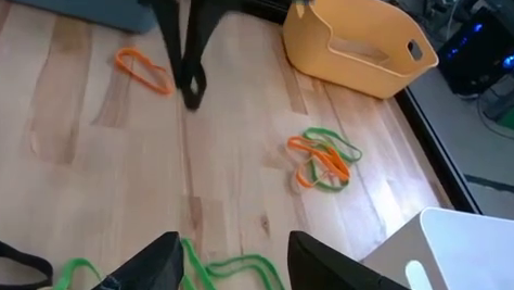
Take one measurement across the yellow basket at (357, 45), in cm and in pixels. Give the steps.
Actual span ≈ 21.1 cm
Opposite edges: (286, 18), (433, 66)
Span in the image = sqrt((433 - 286)^2 + (66 - 18)^2) = 155 px
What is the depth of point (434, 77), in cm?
280.7
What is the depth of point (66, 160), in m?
0.29
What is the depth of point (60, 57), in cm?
35.4
